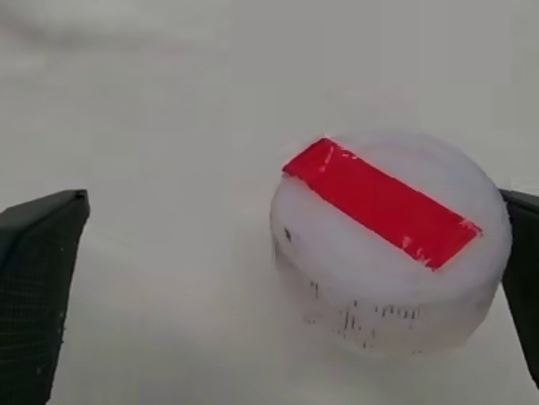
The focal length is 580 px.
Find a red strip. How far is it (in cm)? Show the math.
Pixel: (375, 198)
Endpoints: (303, 153), (460, 251)
Span in the image = √((460 - 303)² + (251 - 153)²) = 185 px
Actual span ≈ 2.8 cm
Distance from the camera = focal length · actual span / span in the image = 580 · 2.8 / 185 = 8.8 cm
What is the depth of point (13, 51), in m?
0.168
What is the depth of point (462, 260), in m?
0.078
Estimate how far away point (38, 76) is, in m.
0.166
